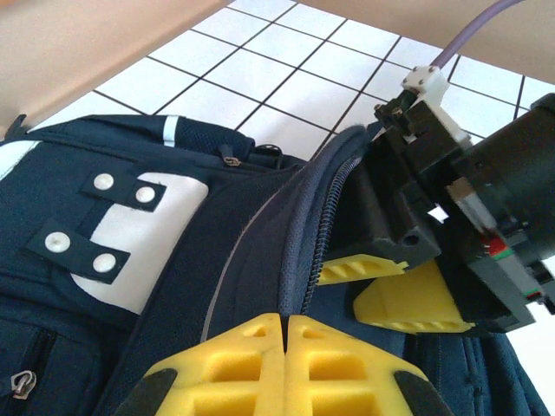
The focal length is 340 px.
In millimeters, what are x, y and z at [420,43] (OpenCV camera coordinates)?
(242, -279, 569)

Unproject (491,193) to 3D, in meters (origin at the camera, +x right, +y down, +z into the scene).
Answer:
(0.073, -0.006, 0.116)

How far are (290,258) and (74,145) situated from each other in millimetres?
262

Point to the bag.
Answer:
(260, 260)

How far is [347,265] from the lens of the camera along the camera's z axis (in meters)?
0.151

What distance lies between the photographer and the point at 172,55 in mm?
503

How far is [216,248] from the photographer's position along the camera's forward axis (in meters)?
0.229

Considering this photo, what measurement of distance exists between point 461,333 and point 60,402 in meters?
0.212

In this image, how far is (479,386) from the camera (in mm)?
198

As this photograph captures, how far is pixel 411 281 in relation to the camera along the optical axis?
194 mm

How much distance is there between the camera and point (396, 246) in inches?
5.03

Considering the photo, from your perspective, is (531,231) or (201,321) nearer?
(531,231)

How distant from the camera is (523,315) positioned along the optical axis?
15.1cm

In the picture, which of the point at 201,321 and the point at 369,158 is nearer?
the point at 369,158

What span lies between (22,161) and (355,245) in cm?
28.3

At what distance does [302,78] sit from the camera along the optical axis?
0.489 meters

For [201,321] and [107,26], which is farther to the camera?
[107,26]

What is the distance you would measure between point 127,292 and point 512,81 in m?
0.600
